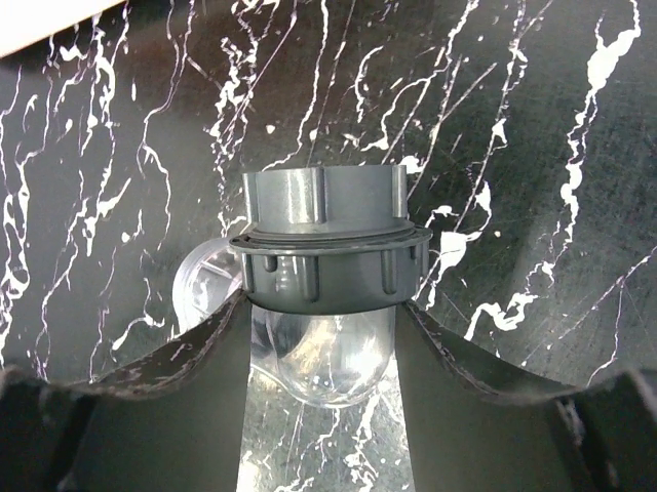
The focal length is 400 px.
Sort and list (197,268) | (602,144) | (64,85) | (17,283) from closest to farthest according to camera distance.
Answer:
(602,144) → (197,268) → (64,85) → (17,283)

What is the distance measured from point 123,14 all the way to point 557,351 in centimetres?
32.4

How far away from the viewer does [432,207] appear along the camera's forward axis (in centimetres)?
20.8

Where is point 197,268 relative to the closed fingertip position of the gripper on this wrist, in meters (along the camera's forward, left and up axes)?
(0.100, 0.082, 0.008)

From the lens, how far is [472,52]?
0.646ft

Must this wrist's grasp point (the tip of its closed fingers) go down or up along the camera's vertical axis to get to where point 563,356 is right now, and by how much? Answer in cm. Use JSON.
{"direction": "down", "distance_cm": 3.2}

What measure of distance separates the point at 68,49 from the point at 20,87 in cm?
5.2

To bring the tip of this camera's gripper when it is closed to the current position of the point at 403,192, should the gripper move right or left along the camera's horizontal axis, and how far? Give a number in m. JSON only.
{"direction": "right", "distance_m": 0.023}

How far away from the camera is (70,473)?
0.046 meters

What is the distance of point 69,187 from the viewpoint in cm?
28.0

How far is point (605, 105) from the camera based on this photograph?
0.182 m

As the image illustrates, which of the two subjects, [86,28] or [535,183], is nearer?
[535,183]

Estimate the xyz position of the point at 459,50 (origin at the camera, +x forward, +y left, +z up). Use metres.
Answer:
(0.199, -0.063, 0.100)

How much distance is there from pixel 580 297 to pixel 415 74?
0.450ft

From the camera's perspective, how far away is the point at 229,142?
24.0 centimetres

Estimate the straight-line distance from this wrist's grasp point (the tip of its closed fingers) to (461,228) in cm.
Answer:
9.2

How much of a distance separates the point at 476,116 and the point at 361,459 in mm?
197

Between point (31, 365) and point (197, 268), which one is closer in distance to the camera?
point (197, 268)

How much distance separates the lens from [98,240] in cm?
27.6

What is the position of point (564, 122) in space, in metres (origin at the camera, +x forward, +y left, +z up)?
(0.187, -0.109, 0.060)

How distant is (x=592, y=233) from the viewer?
0.612ft

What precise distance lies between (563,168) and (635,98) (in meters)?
0.041

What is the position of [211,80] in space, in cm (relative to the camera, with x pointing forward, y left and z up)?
(24.1, 7.3, 10.3)

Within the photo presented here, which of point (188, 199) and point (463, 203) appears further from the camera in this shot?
point (188, 199)

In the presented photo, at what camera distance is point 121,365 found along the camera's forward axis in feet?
0.910

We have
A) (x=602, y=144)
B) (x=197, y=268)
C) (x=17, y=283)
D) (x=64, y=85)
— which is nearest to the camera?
(x=602, y=144)

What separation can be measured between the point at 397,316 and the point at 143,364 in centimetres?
8.2
